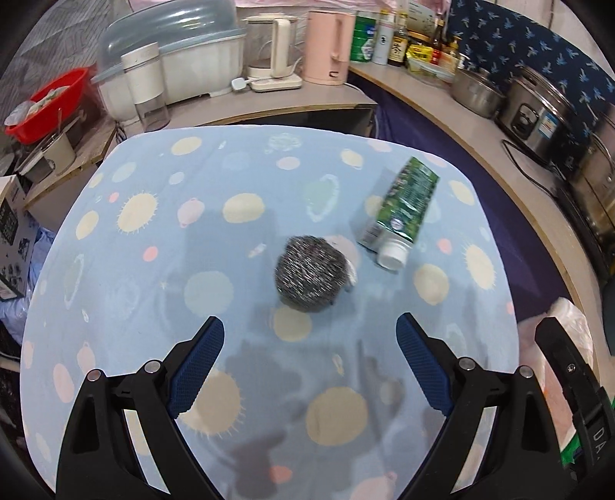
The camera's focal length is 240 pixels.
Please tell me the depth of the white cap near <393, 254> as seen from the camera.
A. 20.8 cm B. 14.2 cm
A

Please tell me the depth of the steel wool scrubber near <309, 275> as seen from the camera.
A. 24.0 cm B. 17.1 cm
B

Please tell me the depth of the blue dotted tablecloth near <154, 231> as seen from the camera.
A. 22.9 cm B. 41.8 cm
A

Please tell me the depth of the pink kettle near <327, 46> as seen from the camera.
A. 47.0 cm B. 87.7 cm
A

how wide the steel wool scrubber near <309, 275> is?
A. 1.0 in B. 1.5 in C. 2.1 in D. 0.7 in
C

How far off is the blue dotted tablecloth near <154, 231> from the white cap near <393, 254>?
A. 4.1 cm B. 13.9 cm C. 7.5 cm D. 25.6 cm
D

